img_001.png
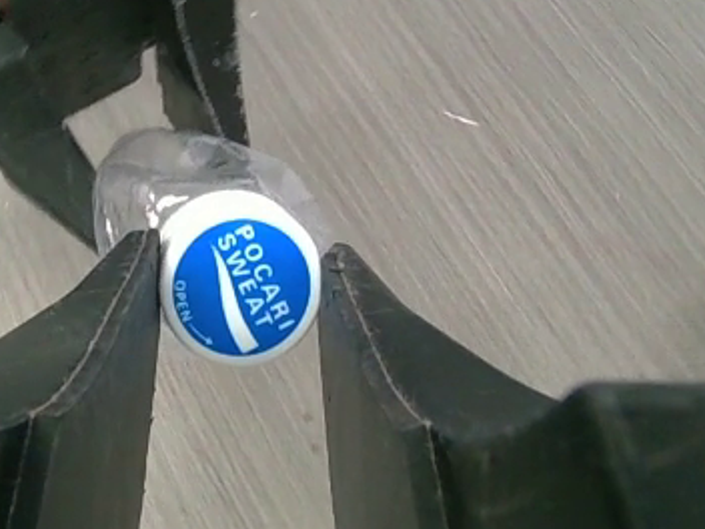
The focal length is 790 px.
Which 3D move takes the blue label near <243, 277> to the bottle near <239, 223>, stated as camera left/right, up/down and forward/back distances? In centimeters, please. left 0.1 centimeters, up 0.9 centimeters, forward 0.1 centimeters
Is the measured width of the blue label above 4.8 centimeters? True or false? false
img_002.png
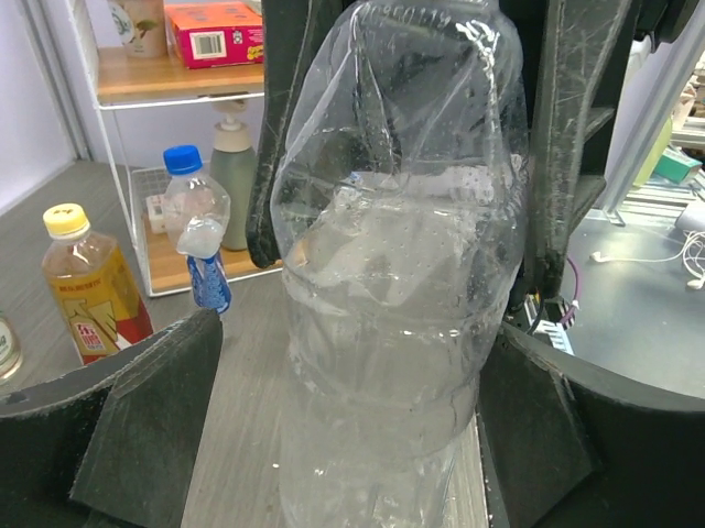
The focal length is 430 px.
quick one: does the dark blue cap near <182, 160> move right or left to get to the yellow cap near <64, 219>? left
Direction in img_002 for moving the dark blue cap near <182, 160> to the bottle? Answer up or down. down
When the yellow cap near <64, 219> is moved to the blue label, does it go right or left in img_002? right
